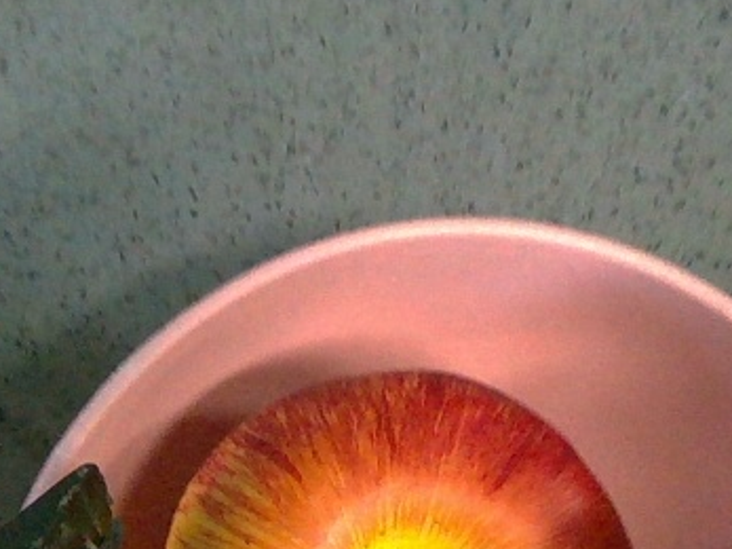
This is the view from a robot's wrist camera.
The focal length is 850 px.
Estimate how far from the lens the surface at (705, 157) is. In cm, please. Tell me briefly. The surface at (705, 157) appears at a camera distance of 21 centimetres.
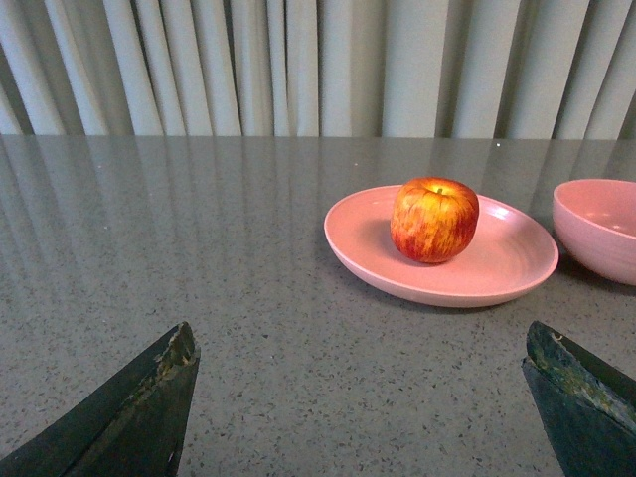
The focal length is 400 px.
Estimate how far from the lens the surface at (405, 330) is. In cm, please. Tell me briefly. The surface at (405, 330) appears at a camera distance of 27 centimetres.
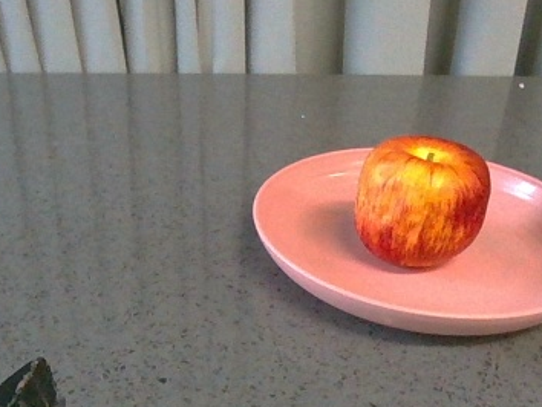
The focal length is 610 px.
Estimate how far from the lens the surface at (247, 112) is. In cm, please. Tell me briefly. The surface at (247, 112) appears at a camera distance of 61 centimetres.
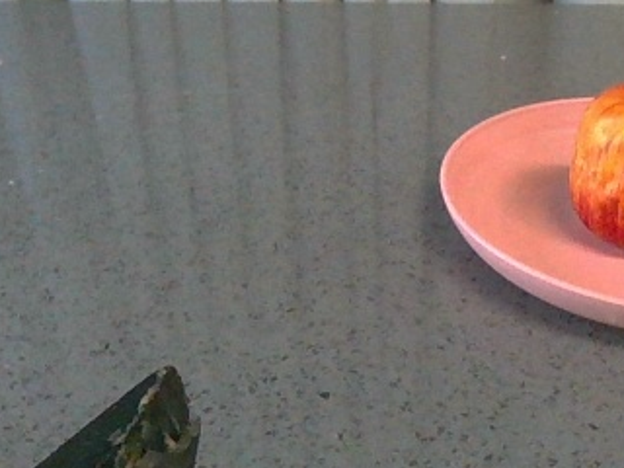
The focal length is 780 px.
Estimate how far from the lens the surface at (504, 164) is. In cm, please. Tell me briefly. The surface at (504, 164) appears at a camera distance of 38 centimetres.
